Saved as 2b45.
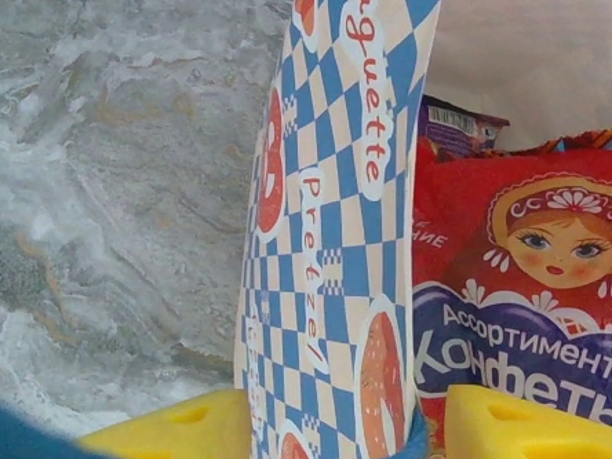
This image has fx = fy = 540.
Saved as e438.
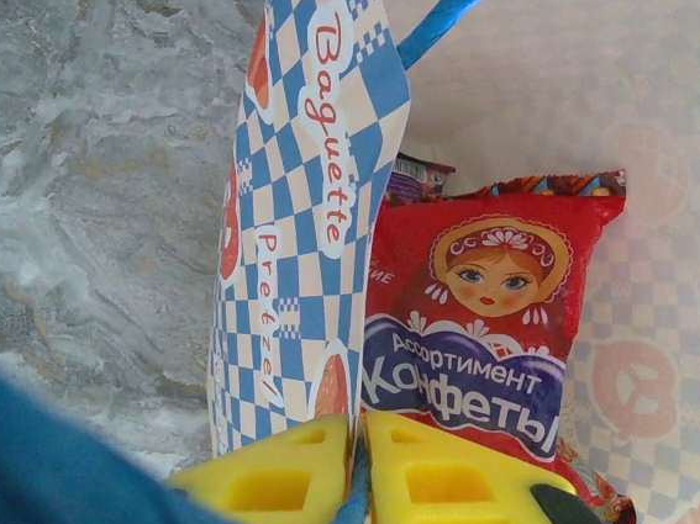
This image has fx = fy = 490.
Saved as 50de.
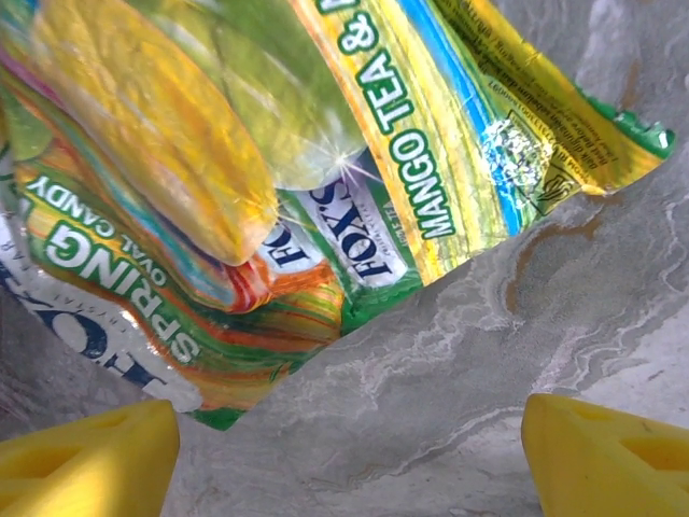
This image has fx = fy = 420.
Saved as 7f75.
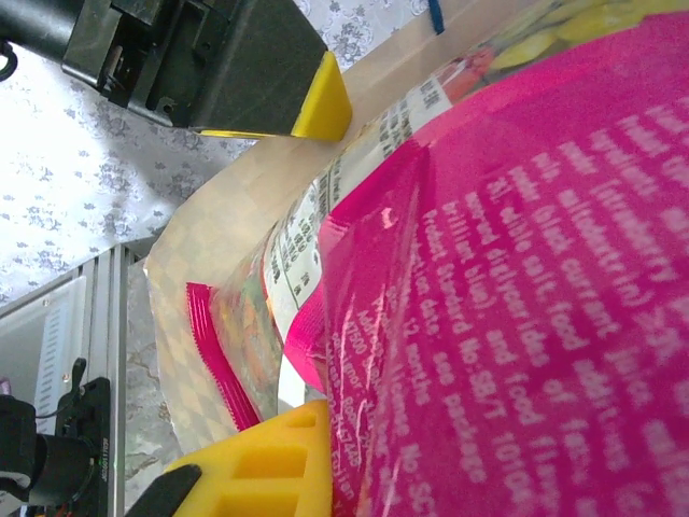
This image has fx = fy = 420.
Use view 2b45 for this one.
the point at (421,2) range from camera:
8.4 cm
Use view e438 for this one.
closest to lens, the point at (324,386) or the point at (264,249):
the point at (324,386)
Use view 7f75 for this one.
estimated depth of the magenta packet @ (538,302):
4.6 cm
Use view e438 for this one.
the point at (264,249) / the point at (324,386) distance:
5.1 cm
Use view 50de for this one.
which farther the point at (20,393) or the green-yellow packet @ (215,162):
the point at (20,393)
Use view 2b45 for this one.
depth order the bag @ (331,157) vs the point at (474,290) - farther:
the point at (474,290)
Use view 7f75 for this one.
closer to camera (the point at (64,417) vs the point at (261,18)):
the point at (261,18)
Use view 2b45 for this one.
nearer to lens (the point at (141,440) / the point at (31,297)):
the point at (141,440)
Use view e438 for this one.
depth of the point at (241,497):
6.7 cm
